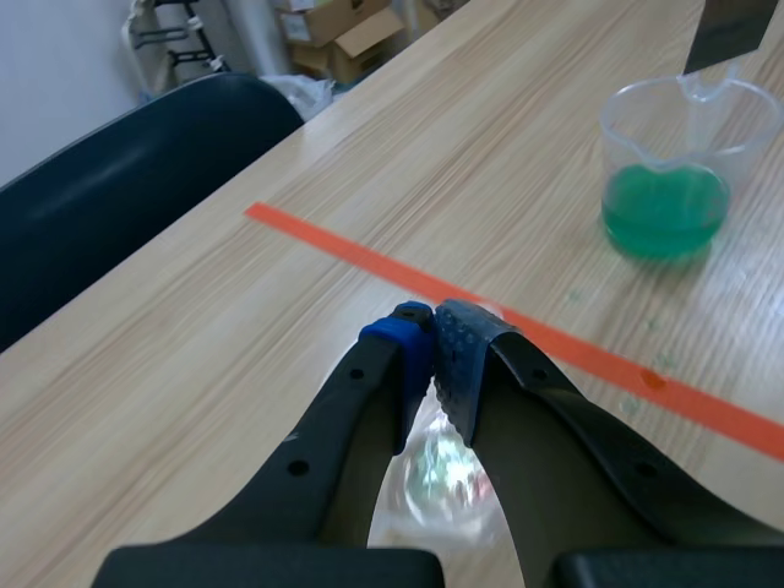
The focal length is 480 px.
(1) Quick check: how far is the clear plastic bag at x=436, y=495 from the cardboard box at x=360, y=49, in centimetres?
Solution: approximately 229.9 centimetres
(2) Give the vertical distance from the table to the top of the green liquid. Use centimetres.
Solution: approximately 6.8 centimetres
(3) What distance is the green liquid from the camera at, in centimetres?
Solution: approximately 29.6 centimetres
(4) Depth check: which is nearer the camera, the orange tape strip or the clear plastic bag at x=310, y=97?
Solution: the orange tape strip
